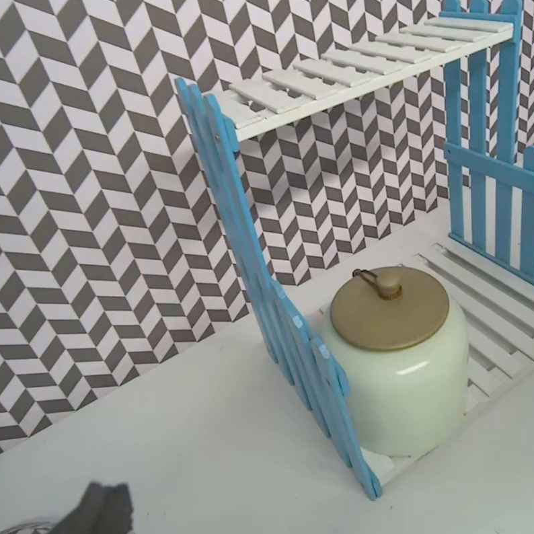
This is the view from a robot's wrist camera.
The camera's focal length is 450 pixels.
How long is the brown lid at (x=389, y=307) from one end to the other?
I'd say 10 centimeters.
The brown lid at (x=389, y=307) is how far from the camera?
Its depth is about 37 centimeters.
